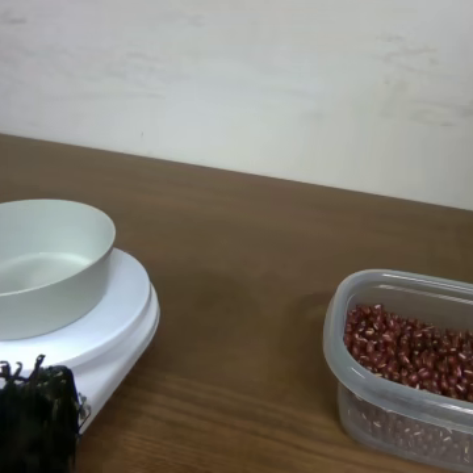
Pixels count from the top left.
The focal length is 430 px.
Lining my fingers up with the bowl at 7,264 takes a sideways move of 216mm left.
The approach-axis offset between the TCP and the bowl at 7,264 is 212mm.
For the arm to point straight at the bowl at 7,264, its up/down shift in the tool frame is 83mm down.
